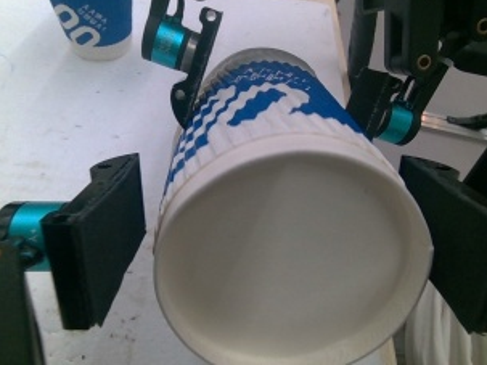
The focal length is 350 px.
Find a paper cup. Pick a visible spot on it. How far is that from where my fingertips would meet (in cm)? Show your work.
Where the fingertips would meet: pixel (266, 194), depth ≈ 11.4 cm
Paper cup: pixel (291, 264), depth ≈ 7.3 cm
Ahead = object depth - fingertip depth = 7.3 - 11.4 = -4.1 cm
Right of the fingertips ≈ 0.2 cm
Down from the fingertips ≈ 1.2 cm
Total distance = √(ahead² + right² + down²) = √((-4.1)² + 0.2² + 1.2²) = 4.3 cm
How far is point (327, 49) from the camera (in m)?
0.382
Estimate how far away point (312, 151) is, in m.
0.061
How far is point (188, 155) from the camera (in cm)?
7.5
